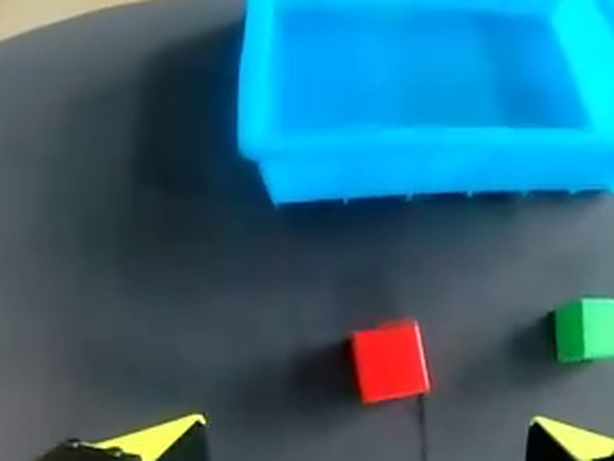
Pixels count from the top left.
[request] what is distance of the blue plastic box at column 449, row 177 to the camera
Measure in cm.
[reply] 21.7 centimeters
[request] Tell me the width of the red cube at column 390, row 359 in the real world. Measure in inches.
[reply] 1.2 inches
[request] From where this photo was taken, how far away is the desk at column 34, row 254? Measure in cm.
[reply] 21.0 centimeters
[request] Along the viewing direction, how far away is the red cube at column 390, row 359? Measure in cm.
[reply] 18.6 centimeters
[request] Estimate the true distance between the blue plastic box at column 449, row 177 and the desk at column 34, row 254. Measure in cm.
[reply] 24.3 centimeters
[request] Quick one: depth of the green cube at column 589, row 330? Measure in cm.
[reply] 19.8 centimeters
